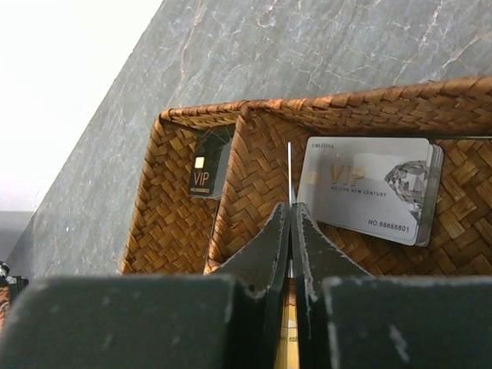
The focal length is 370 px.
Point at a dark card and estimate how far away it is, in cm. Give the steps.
Location: (207, 171)
Opposite edges: (203, 197), (217, 128)
Apparent span = sqrt((217 - 203)^2 + (197 - 128)^2) = 70 px
Physical span: about 5.4 cm
Depth = focal length * physical span / apparent span = 370 * 5.4 / 70 = 28.5 cm
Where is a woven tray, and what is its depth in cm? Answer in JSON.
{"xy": [361, 102], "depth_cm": 16.1}
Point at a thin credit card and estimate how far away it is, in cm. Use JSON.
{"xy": [288, 166], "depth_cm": 22.6}
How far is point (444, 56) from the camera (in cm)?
21.7
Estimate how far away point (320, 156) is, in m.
0.238
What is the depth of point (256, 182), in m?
0.220
